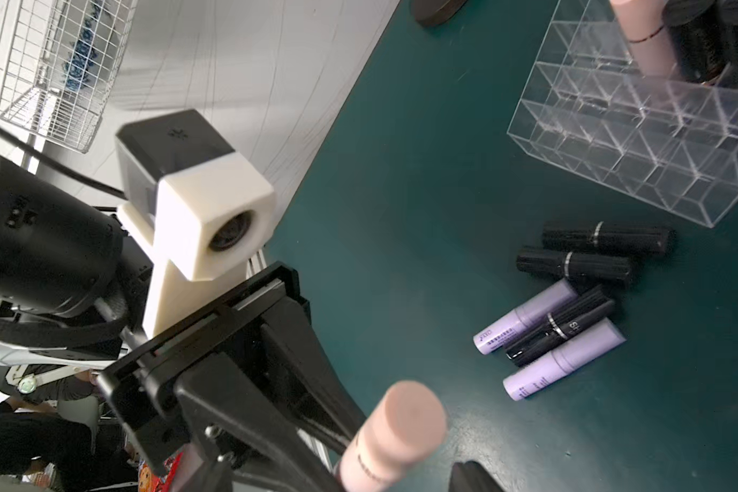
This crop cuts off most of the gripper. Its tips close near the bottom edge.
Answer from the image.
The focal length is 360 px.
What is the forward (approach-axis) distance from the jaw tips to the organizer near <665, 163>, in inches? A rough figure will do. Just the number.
8
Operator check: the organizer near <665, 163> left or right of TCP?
right
